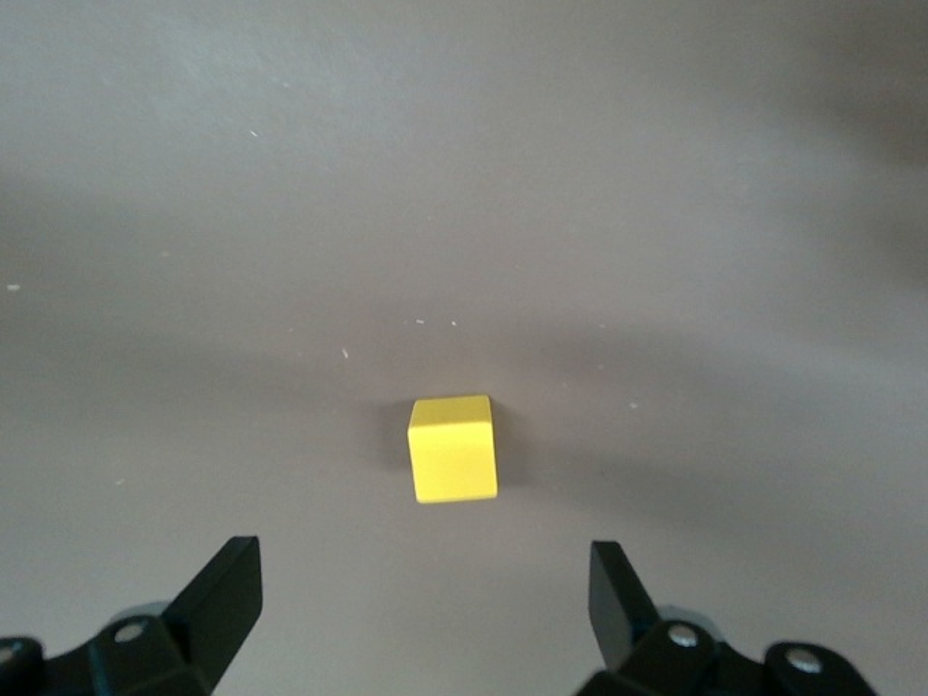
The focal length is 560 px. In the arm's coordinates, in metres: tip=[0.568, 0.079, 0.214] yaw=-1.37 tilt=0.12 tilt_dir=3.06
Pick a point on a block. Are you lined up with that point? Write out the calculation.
Block: at (453, 447)
Spot straight below the gripper: (458, 366)
Error right in the image ≈ -0.002 m
Error up in the image ≈ -0.036 m
Image right, in the arm's axes = (cos(yaw), sin(yaw)) = (cos(-1.37), sin(-1.37)) = (0.199, -0.980)
Image up, in the arm's axes = (-sin(yaw), cos(yaw)) = (0.980, 0.199)
Move = error right · image right + error up · image up = -0.002 · (0.199, -0.980) + (-0.036) · (0.980, 0.199) = (-0.036, -0.005) m
Goal = tip + move = (0.568, 0.079) + (-0.036, -0.005) = (0.532, 0.074) m
Length of the move = √((-0.036)² + (-0.005)²) = 0.036 m
Lined up (within 0.02 m)? 0.036 ≥ 0.02, so no
